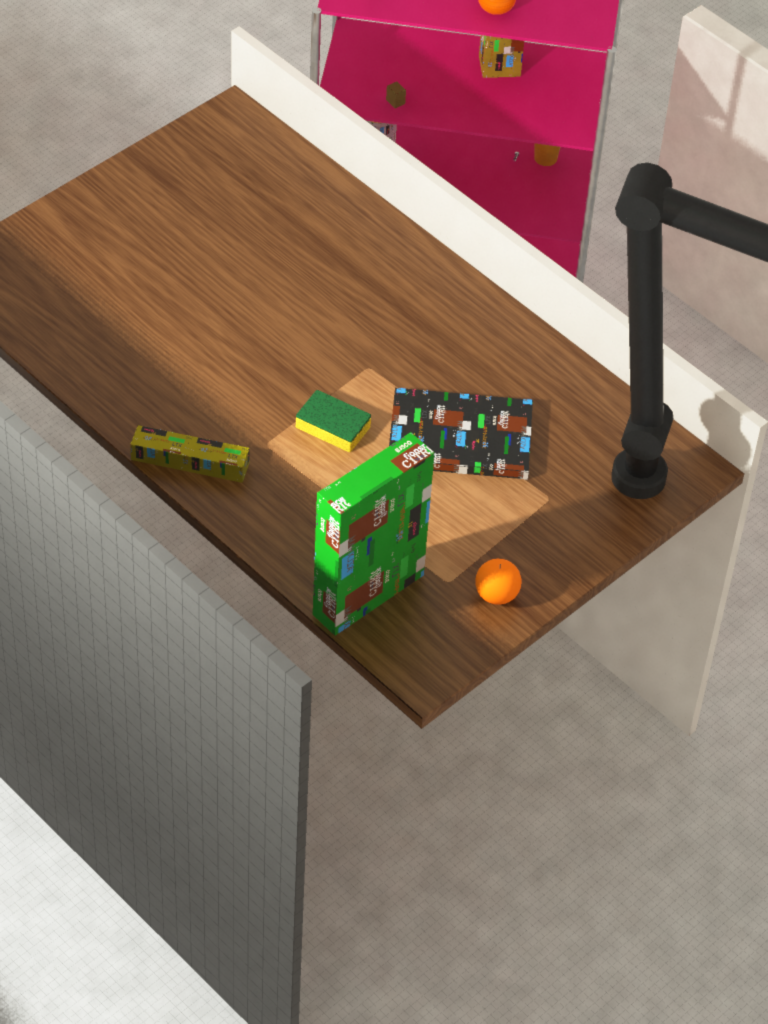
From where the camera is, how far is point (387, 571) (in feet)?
13.88

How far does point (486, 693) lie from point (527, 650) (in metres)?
0.14

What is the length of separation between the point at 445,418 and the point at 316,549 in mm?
493

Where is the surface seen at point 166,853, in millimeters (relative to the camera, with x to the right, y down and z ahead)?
(-371, 582, 4511)

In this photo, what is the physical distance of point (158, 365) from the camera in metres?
4.60

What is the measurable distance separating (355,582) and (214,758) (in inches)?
13.94

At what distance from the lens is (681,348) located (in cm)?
574.6

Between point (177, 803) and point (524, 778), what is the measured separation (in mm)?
901

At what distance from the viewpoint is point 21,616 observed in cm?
443.0

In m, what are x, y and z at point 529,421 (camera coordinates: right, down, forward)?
(0.249, -0.155, 4.525)

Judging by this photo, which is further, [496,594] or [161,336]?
[161,336]

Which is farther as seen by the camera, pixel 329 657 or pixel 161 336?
pixel 329 657

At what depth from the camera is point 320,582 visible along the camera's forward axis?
418.2 cm

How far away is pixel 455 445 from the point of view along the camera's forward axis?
4.48m

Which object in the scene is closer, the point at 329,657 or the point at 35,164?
the point at 329,657

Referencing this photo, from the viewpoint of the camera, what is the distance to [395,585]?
4280 mm

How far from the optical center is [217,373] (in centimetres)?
459.4
